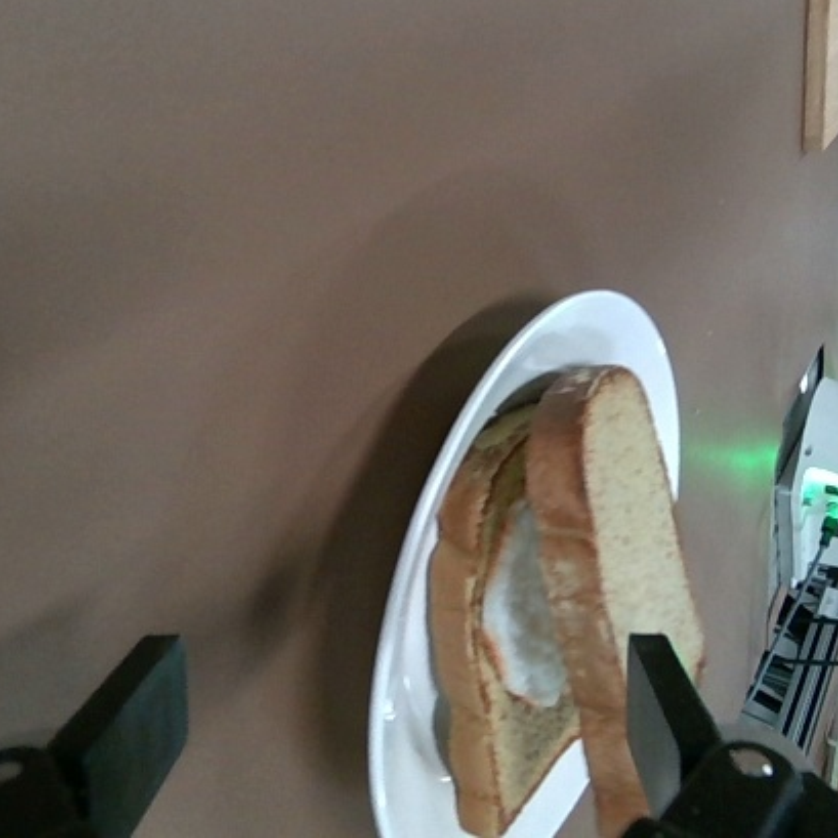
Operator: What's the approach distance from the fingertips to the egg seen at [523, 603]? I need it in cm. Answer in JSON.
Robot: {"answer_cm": 9.7}
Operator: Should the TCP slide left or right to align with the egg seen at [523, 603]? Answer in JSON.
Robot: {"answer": "right"}
